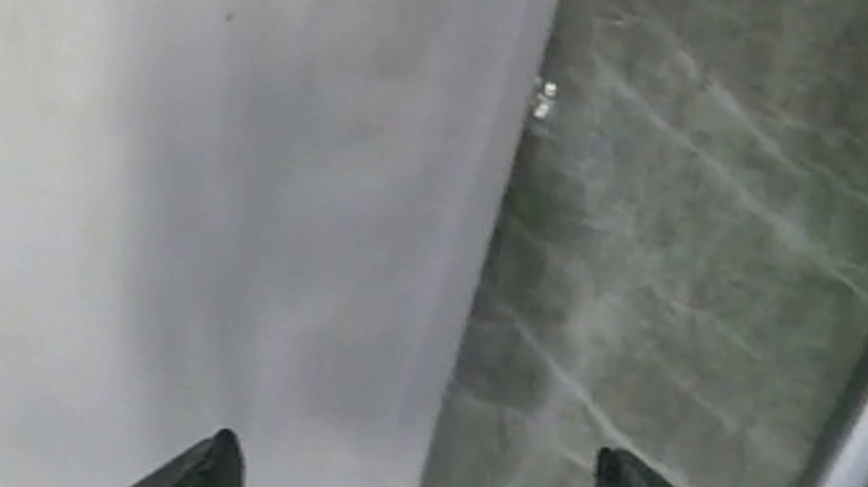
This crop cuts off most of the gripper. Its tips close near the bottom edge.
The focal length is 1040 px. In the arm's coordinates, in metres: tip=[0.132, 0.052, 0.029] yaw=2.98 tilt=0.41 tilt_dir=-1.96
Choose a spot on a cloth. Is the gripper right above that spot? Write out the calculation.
Cloth: at (75, 56)
Spot straight below the gripper: (406, 375)
Error right in the image ≈ -0.046 m
Error up in the image ≈ 0.054 m
Image right, in the arm's axes = (cos(yaw), sin(yaw)) = (cos(2.98), sin(2.98)) = (-0.987, 0.161)
Image up, in the arm's axes = (-sin(yaw), cos(yaw)) = (-0.161, -0.987)
Move = error right × image right + error up × image up = -0.046 × (-0.987, 0.161) + 0.054 × (-0.161, -0.987) = (0.037, -0.061) m
New position = tip + move = (0.132, 0.052) + (0.037, -0.061) = (0.169, -0.009) m
Length of the move = √(0.037² + (-0.061)²) = 0.071 m
Lined up (within 0.02 m)? 0.071 ≥ 0.02, so no
